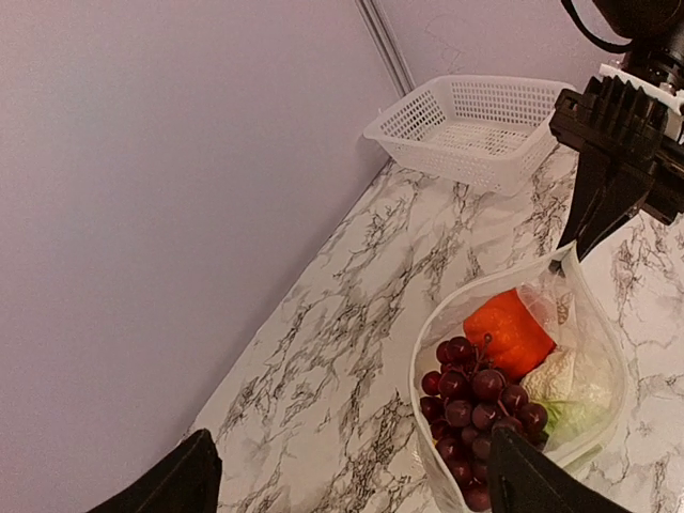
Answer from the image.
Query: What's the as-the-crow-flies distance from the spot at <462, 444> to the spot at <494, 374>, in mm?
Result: 55mm
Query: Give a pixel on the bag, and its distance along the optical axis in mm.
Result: <585, 312>, 190mm
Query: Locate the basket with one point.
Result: <470, 129>
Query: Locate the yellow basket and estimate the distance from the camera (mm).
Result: can't see any yellow basket
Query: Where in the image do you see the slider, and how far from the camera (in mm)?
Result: not in the image
